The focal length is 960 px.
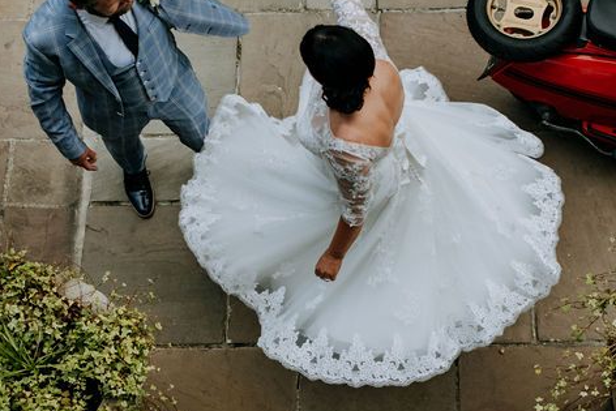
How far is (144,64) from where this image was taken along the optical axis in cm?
339

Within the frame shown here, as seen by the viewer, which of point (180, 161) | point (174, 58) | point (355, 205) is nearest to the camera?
point (355, 205)

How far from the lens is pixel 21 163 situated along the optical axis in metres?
4.45

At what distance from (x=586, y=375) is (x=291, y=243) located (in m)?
1.18

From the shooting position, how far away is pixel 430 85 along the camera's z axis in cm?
409

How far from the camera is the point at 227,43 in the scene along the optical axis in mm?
4529

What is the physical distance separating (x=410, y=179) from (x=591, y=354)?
3.91 ft

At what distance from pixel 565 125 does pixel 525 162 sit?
0.34 meters

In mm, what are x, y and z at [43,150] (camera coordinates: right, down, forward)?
(-1202, -255, 4448)

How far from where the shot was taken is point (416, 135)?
3.39 m

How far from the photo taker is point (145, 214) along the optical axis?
429cm

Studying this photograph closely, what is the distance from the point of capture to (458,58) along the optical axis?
443 centimetres

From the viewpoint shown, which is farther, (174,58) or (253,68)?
(253,68)

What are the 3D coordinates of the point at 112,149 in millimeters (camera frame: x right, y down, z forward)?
(-795, -233, 3969)

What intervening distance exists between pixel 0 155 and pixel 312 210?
1.67m

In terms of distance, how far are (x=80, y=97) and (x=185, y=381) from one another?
1.28 meters

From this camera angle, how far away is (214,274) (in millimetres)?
3854

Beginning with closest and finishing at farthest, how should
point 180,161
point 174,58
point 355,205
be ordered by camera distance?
1. point 355,205
2. point 174,58
3. point 180,161

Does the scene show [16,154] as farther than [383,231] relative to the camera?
Yes

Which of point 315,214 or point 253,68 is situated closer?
point 315,214

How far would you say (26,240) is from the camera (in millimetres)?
4343

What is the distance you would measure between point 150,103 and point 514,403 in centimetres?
189

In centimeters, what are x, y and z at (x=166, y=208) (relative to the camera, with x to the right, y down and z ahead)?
(-63, 1, 432)
